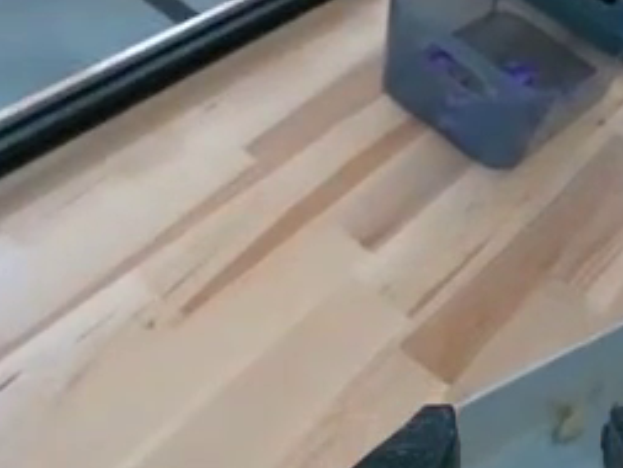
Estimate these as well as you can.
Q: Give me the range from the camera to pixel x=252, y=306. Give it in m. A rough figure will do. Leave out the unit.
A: 0.46
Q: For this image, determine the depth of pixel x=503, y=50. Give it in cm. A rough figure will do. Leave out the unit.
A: 65
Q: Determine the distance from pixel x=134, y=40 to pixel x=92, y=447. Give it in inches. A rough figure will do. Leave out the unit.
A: 65
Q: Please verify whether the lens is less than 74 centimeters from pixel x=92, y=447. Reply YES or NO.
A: YES
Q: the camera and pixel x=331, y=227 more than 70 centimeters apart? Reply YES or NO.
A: NO
